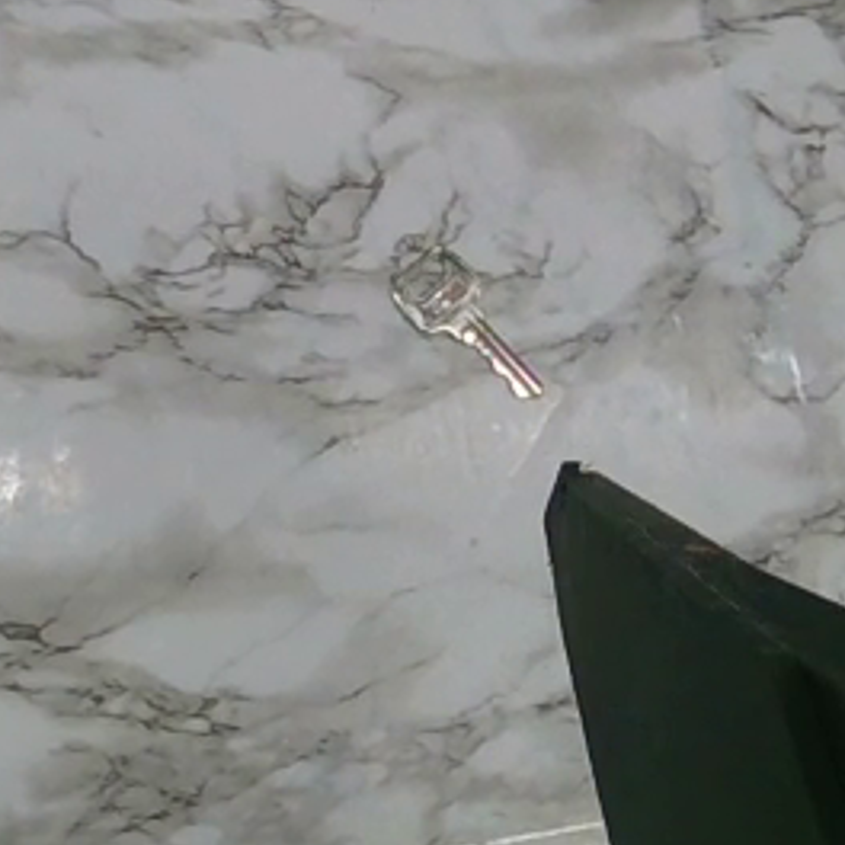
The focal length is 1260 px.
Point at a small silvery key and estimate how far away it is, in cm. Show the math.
Location: (462, 312)
Edges: (407, 265), (539, 396)
Apparent span = sqrt((539 - 407)**2 + (396 - 265)**2) = 186 px
Real span ~ 5.5 cm
Distance = focal length * real span / apparent span = 1260 * 5.5 / 186 = 37.3 cm
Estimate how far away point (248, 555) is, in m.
0.346
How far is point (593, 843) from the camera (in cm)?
34.0
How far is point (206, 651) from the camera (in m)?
0.338
